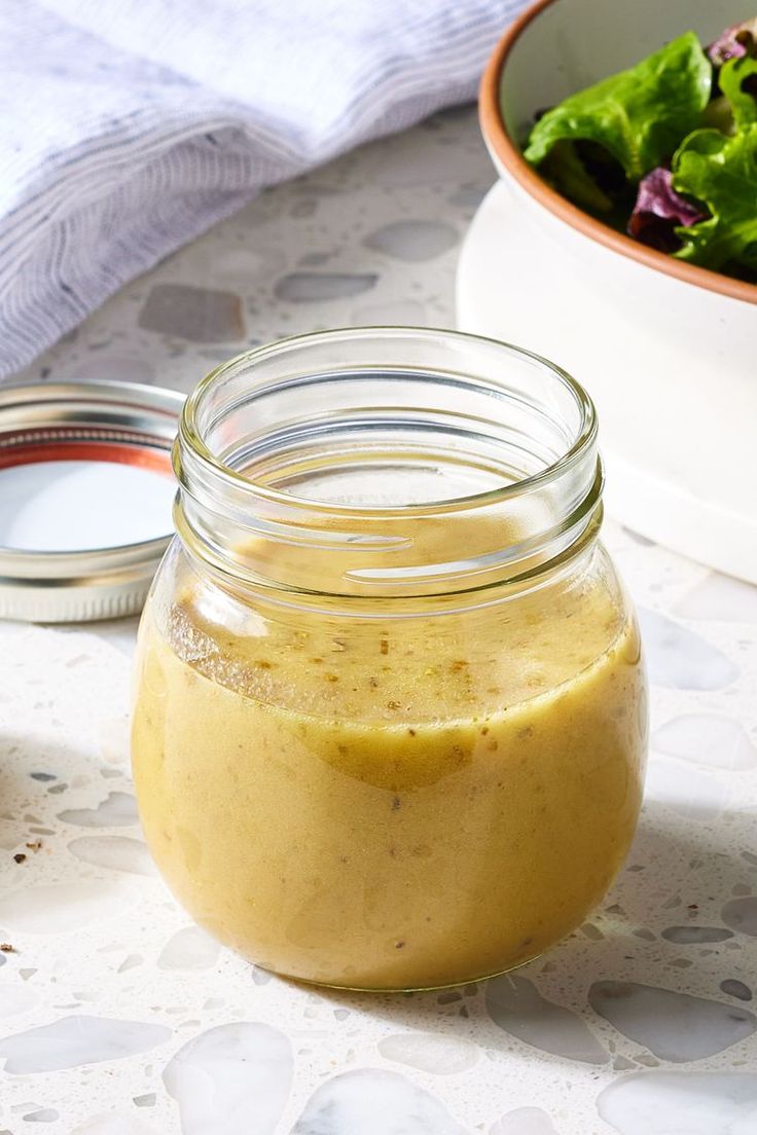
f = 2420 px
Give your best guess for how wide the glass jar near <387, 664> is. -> around 82 mm
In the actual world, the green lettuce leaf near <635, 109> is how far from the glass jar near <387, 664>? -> around 278 mm
